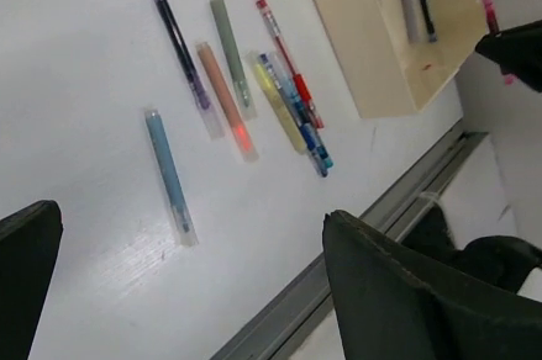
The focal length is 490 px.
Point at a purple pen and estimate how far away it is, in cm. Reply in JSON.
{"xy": [204, 102], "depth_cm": 42.4}
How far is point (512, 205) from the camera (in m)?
0.801
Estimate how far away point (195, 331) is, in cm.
42.1
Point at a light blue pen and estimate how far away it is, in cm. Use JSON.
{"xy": [154, 123], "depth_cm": 39.3}
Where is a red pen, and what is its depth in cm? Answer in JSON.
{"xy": [262, 4], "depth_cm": 46.8}
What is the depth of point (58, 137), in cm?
34.9
